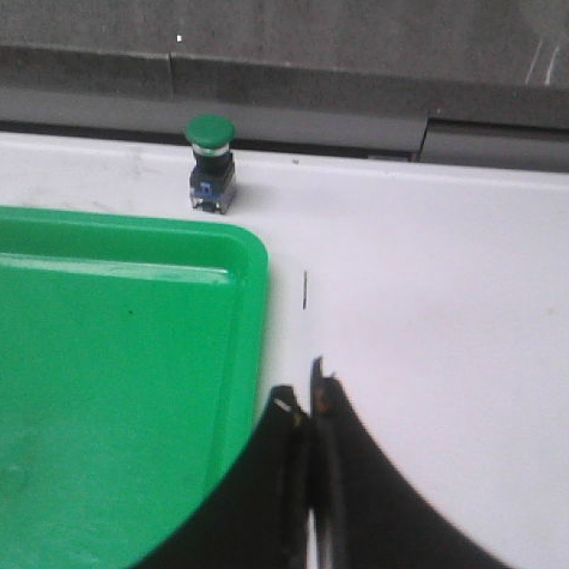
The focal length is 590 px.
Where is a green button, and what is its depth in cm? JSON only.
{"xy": [209, 131], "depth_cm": 45.1}
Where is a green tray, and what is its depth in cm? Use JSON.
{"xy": [89, 341], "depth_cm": 39.9}
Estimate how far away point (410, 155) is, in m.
0.57
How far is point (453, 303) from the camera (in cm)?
45.0
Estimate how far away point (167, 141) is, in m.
0.57
